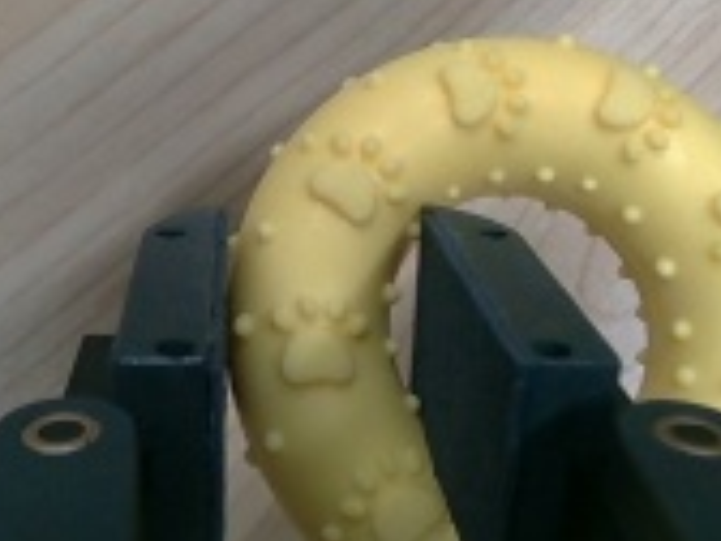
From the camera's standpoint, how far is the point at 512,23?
0.557 ft

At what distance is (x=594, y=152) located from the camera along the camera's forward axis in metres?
0.09

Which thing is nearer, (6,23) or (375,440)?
(375,440)

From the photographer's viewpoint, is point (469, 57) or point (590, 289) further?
point (590, 289)

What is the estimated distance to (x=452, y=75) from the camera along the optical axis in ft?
0.30

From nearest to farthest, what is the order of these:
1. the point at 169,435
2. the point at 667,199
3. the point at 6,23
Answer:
the point at 169,435 → the point at 667,199 → the point at 6,23

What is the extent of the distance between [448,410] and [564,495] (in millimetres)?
14

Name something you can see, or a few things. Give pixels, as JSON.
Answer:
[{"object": "yellow rubber ring toy", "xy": [324, 276]}]

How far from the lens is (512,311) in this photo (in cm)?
8.2

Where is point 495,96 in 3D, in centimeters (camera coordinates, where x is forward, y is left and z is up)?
(9.0, -1.2, 1.7)

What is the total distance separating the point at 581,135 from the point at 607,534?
1.46 inches

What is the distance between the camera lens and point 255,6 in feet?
0.53

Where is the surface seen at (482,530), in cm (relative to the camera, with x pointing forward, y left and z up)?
(8.3, -1.0, -2.2)

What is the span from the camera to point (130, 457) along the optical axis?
0.220 feet

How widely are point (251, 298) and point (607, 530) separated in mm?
38

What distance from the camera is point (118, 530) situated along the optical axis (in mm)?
60

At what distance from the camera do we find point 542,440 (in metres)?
0.08

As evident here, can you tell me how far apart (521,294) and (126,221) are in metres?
0.09
